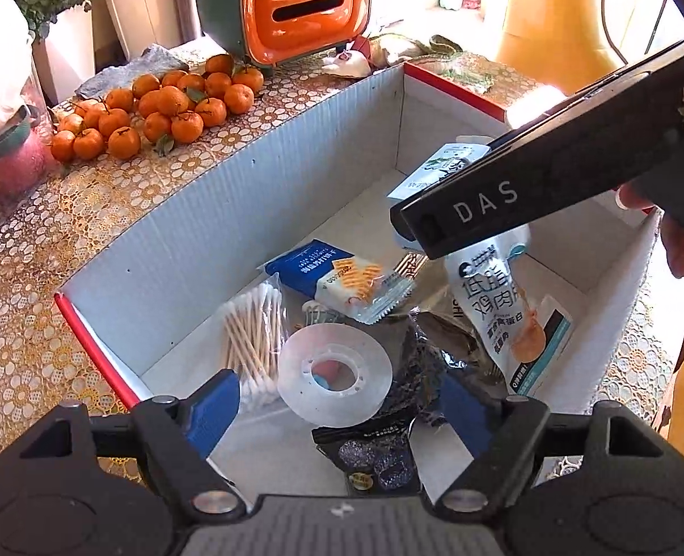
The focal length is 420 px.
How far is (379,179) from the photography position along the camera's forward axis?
0.358 m

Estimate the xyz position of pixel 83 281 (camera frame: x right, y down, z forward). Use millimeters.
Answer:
(-128, 2, 182)

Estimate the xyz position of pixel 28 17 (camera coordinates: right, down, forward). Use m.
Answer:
(-1.043, -0.862, 0.913)

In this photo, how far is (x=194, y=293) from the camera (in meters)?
0.257

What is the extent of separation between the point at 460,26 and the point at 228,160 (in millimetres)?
2143

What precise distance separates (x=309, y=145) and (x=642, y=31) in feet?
2.955

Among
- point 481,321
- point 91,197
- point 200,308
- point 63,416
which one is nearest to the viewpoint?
point 63,416

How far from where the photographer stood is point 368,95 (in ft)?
0.907

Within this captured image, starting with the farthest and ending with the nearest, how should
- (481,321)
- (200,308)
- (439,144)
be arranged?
1. (439,144)
2. (200,308)
3. (481,321)

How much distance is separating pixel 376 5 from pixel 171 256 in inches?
73.06

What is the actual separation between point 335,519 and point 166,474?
0.032 metres

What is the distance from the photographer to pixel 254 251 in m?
0.283

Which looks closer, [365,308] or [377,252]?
[365,308]

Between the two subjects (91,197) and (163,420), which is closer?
(163,420)

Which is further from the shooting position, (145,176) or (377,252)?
(145,176)

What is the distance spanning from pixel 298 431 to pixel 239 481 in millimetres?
47

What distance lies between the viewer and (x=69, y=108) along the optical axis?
1.534ft

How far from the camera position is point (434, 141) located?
1.033 ft

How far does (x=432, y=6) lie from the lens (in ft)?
6.411

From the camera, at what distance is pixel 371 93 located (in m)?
0.278

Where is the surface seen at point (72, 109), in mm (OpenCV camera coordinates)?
(-372, -232, 466)

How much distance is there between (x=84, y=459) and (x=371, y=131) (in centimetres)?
29.0

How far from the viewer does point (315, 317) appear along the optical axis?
260mm
